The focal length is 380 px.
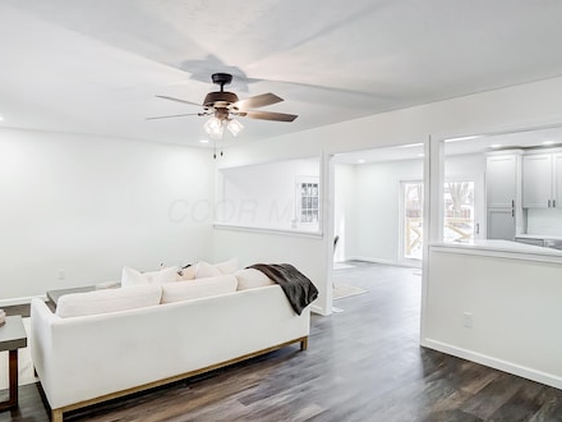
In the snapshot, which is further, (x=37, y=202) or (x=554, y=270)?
(x=37, y=202)

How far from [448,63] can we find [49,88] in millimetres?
3521

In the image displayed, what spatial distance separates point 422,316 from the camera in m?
4.26

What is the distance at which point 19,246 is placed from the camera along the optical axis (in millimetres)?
5218

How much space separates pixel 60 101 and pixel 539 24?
4184 millimetres

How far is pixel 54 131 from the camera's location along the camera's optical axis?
17.7ft

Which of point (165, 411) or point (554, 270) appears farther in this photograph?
point (554, 270)

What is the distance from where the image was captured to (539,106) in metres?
3.44

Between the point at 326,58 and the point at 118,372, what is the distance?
2.77m

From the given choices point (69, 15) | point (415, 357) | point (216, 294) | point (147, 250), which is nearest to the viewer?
point (69, 15)

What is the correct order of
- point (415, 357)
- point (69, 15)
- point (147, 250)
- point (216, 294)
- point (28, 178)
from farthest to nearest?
point (147, 250) → point (28, 178) → point (415, 357) → point (216, 294) → point (69, 15)

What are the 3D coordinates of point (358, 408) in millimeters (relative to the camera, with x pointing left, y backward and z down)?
(-559, -2855, 1458)

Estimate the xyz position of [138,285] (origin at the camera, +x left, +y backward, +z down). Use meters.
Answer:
(1.14, -2.91, 0.59)

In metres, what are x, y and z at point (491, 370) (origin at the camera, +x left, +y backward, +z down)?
(-1.92, -3.67, 1.47)

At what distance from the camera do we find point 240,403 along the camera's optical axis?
112 inches

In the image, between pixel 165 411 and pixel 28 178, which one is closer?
pixel 165 411

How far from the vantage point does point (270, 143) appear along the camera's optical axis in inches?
244

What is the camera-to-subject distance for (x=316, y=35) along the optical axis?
8.13ft

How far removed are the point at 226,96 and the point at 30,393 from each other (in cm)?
281

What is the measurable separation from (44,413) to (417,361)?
127 inches

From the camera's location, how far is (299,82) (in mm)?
3416

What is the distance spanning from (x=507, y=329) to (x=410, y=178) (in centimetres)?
563

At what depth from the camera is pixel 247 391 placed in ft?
9.92
